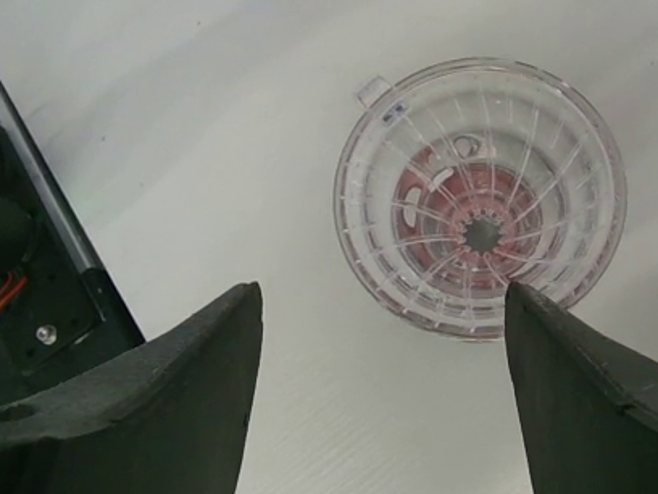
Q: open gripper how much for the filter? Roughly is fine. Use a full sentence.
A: A gripper closing on the filter needs an opening of about 10 cm.
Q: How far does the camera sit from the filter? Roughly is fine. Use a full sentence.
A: The range from the camera to the filter is 28 cm.
